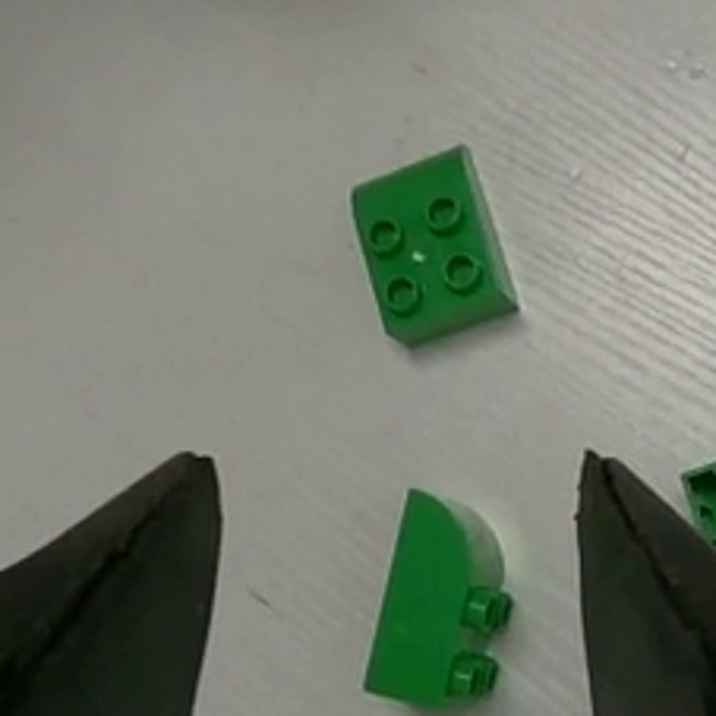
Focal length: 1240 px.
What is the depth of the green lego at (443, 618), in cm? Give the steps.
Physical span ≈ 4.5 cm
Edges: (424, 704), (469, 510)
Span in the image = √((469 - 424)² + (704 - 510)²) = 199 px
Distance = focal length · physical span / span in the image = 1240 · 4.5 / 199 = 28.0 cm
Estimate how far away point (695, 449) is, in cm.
30.1
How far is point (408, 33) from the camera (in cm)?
34.6
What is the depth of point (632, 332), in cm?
31.1
